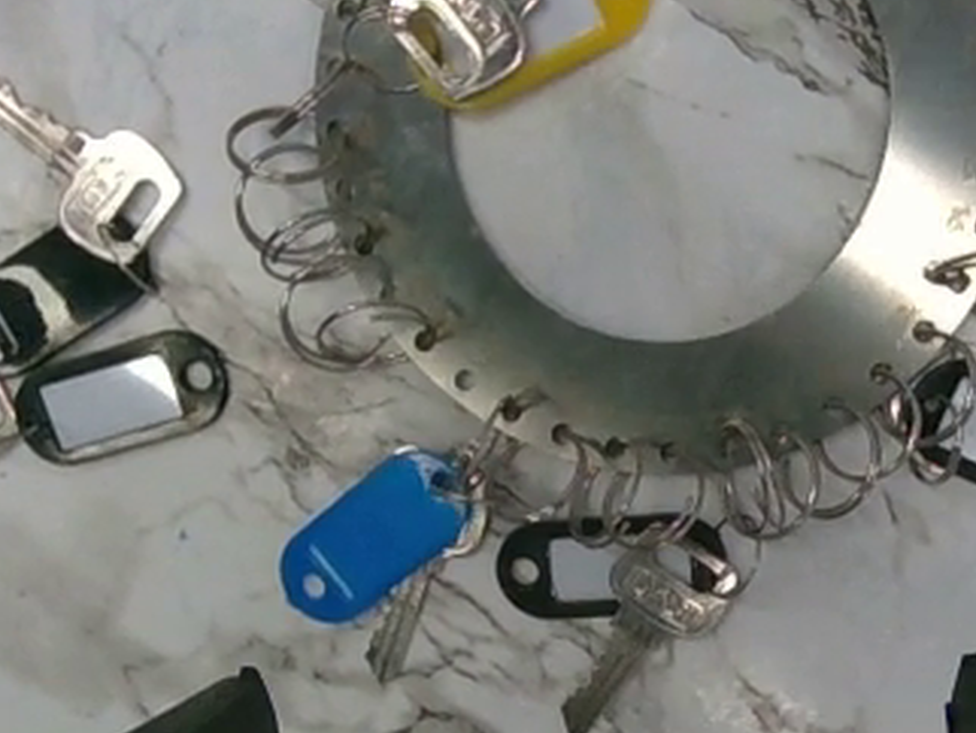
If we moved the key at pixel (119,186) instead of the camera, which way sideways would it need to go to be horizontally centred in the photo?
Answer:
right
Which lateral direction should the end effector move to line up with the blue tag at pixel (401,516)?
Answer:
left
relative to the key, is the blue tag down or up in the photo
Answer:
down
